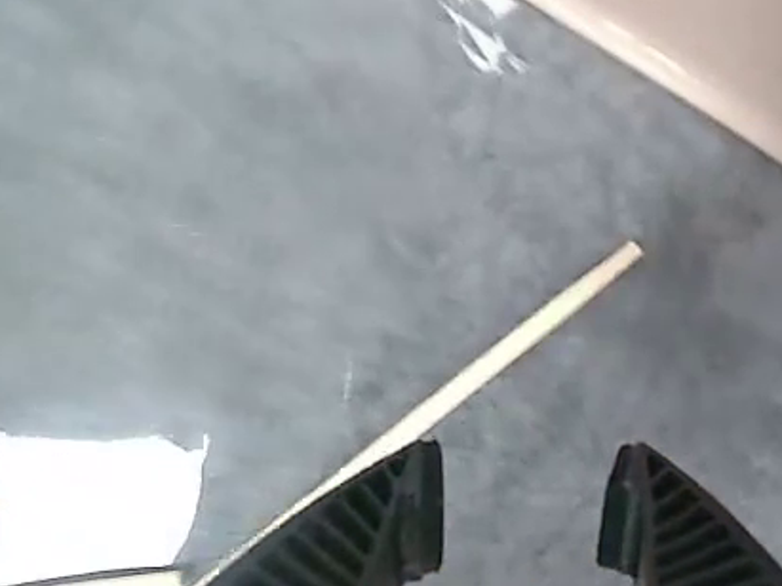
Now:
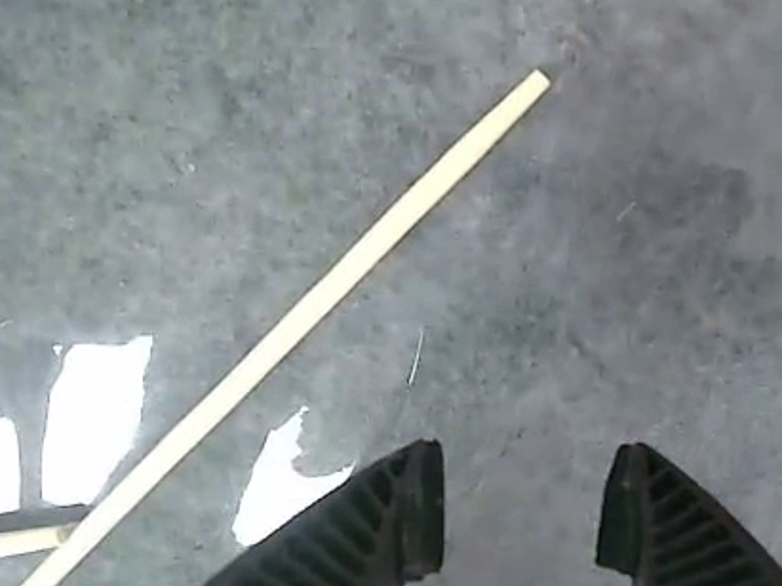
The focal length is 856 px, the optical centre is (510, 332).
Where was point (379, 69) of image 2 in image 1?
[505, 230]
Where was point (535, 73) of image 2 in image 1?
[631, 243]
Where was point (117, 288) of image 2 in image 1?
[266, 384]
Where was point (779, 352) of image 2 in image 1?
out of view
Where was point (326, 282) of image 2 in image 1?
[439, 396]
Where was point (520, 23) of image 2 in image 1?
[621, 205]
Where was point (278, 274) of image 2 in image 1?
[401, 385]
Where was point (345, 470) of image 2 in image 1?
hidden
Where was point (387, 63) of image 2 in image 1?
[511, 226]
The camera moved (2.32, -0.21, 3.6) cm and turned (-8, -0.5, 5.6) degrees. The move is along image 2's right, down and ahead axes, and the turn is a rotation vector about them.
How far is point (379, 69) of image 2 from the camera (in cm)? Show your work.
Same point in image 1: (505, 230)
Lens distortion: small
Without the rotation = (505, 230) rotated by (8, 0.5, -5.6) degrees = (496, 107)
Disparity in x = 496 - 379 = 117 px
Pixels from centre = 496 - 510 = -14 px
Depth = (focal length * move right - pixels from centre * move ahead) / disparity = (856 * 2.32 - (-14) * 3.6) / 117 = (1985.92 - (-50.4)) / 117 = 2036.32 / 117 = 17.4 cm
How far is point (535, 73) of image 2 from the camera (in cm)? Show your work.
Same point in image 1: (631, 243)
Lens distortion: small
Without the rotation = (631, 243) rotated by (8, 0.5, -5.6) degrees = (626, 107)
Disparity in x = 626 - 535 = 91 px
Pixels from centre = 626 - 510 = 116 px
Depth = (focal length * move right - pixels from centre * move ahead) / disparity = (856 * 2.32 - 116 * 3.6) / 91 = (1985.92 - 417.6) / 91 = 1568.32 / 91 = 17.2 cm
